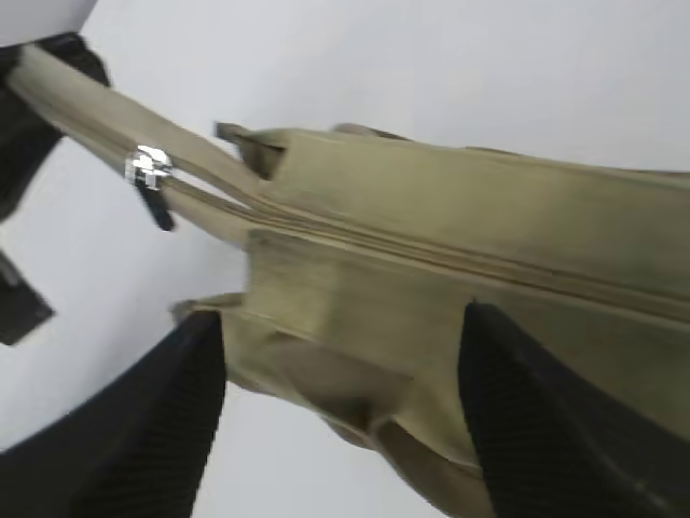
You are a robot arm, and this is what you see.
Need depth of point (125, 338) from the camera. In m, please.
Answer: Maybe 0.435 m.
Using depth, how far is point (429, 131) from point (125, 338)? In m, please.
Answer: Estimated: 0.296 m.
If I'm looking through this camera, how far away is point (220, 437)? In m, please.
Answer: Somewhere near 0.391 m.
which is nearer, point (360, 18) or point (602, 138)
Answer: Point (602, 138) is closer.
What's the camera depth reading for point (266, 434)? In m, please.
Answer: Estimated at 0.385 m.
